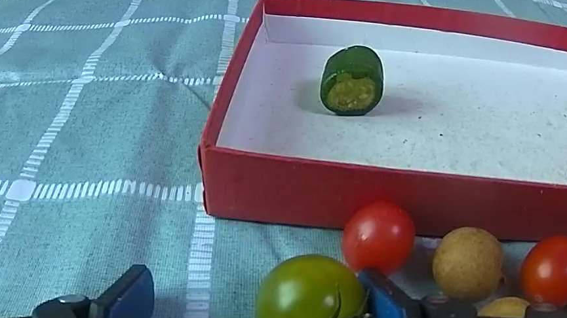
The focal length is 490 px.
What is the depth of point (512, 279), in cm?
16.5
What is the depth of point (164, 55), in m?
0.320
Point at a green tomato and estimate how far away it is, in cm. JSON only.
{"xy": [311, 316], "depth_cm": 12.5}
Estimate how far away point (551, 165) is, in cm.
22.2
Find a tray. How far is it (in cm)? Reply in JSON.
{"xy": [486, 130], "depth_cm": 24.7}
